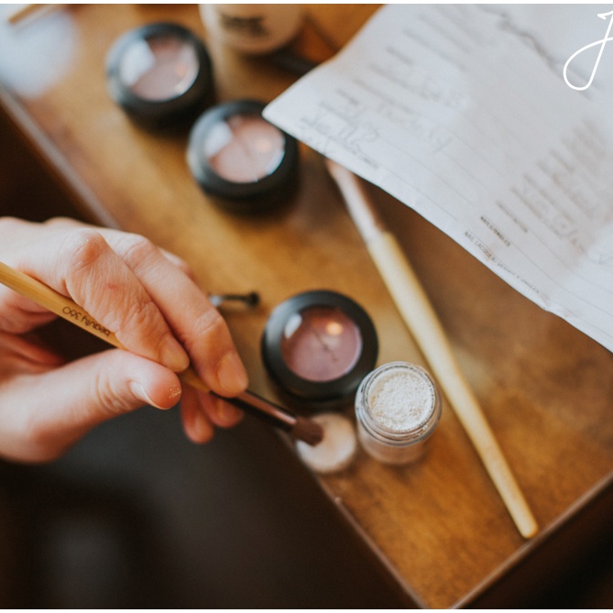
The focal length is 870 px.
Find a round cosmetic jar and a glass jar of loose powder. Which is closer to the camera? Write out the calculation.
Round cosmetic jar: pixel (319, 349), depth ≈ 29.5 cm
Glass jar of loose powder: pixel (397, 412), depth ≈ 26.7 cm
Comparison: 26.7 < 29.5
Answer: glass jar of loose powder
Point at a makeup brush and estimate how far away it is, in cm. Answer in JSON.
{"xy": [431, 341], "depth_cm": 29.1}
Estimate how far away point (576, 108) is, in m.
0.297
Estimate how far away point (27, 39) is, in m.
0.333
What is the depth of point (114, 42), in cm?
33.2
